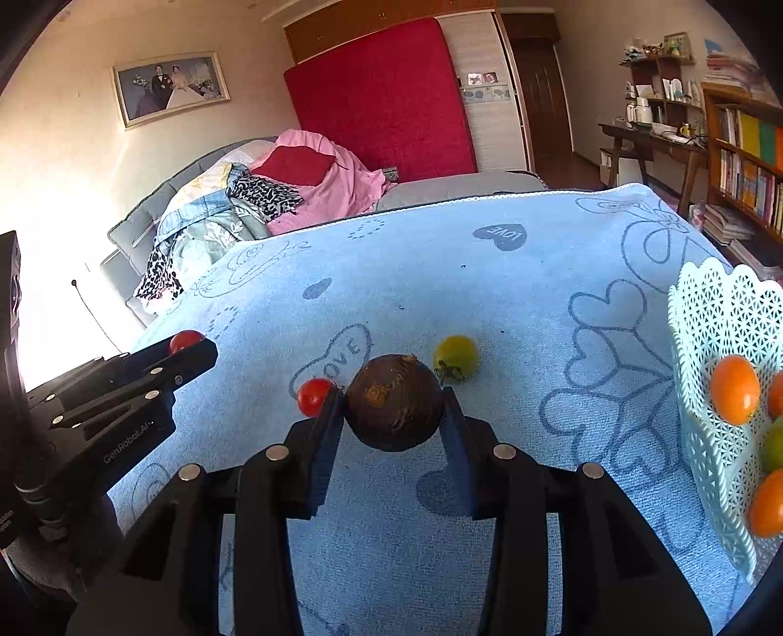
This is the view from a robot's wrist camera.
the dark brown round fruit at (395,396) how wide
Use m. 0.037 m
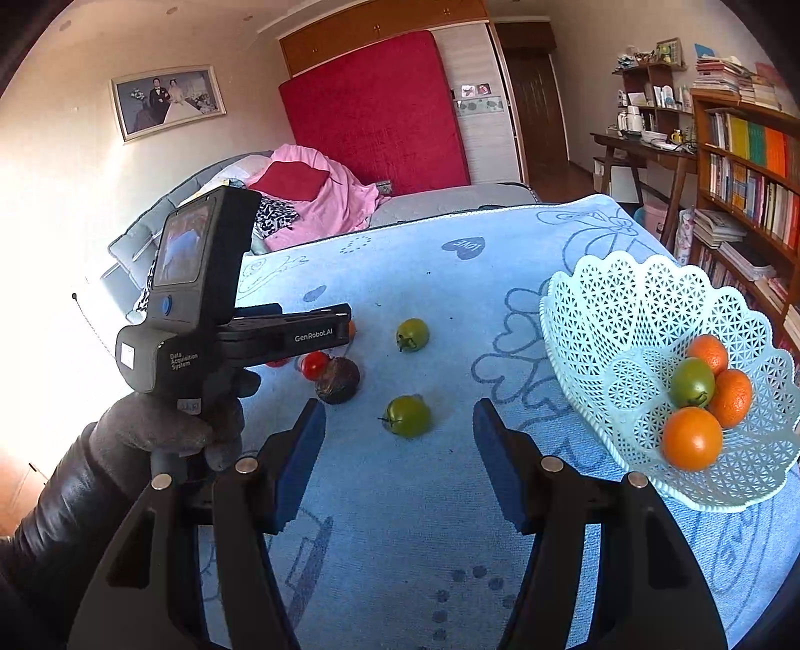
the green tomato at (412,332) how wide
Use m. 0.028 m
